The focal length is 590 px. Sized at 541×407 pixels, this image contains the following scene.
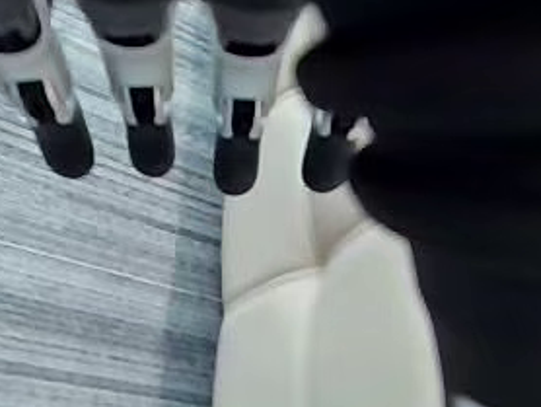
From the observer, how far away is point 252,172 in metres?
0.188

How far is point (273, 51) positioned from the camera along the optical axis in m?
0.132

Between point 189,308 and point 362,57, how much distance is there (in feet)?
1.977

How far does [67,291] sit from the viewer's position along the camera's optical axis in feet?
1.864

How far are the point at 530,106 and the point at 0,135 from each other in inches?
24.95

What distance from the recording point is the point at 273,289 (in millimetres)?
532

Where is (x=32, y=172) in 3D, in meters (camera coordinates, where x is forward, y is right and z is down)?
(0.605, -0.247, -0.031)

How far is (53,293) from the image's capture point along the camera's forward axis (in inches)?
22.08

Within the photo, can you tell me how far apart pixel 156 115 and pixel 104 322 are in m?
0.447

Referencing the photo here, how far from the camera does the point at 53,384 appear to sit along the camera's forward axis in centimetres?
52.1

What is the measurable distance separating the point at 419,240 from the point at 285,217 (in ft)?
1.647

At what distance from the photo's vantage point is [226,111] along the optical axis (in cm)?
16.6

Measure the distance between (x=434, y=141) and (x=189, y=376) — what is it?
58.5cm

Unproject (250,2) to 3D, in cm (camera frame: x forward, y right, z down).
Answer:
(8.6, -0.3, -2.7)

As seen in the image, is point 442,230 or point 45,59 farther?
point 45,59

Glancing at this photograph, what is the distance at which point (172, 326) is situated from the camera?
614 mm

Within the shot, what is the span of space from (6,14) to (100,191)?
0.555 m

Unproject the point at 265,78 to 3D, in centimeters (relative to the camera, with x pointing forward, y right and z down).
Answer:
(14.7, -0.2, -2.9)

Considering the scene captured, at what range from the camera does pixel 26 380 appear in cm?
51.0

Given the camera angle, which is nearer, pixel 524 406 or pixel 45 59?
pixel 524 406
